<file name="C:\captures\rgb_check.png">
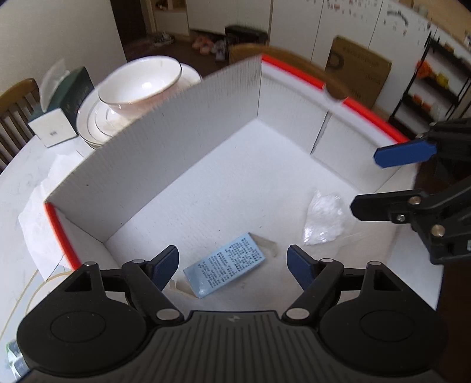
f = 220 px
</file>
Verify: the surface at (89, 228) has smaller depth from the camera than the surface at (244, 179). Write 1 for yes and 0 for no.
1
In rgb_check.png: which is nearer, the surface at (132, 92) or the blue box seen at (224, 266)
Going with the blue box seen at (224, 266).
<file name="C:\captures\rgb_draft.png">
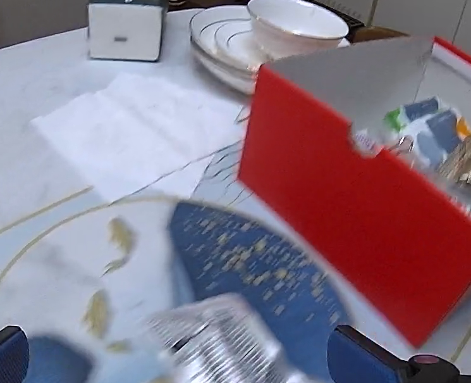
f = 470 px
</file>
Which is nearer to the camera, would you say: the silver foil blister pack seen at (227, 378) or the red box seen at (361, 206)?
The silver foil blister pack is closer.
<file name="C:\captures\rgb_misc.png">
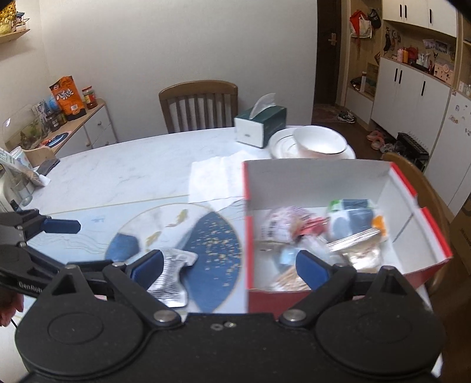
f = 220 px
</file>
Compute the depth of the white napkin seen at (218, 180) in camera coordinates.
Maybe 46.7 cm.
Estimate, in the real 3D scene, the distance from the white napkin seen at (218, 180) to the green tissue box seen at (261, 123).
It comes to 18.0 cm.
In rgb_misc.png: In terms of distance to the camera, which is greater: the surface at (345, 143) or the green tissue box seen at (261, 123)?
The green tissue box seen at (261, 123), I'd say.
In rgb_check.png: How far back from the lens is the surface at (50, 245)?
21.4 cm, roughly.
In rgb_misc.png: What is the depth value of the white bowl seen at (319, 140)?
Approximately 44.6 cm.
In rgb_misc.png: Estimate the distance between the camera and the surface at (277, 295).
It's about 18.5 cm away.
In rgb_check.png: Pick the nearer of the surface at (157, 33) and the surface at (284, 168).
The surface at (284, 168).
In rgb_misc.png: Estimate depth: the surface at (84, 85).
It's roughly 97.0 cm from the lens.
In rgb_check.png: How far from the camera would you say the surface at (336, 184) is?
26.7 cm, roughly.
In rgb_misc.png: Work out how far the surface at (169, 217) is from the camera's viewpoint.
40.5 cm or so.
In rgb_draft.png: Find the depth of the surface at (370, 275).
Depth: 31.8 cm.
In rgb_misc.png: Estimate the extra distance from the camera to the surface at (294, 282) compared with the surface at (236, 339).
21.2 cm, approximately.
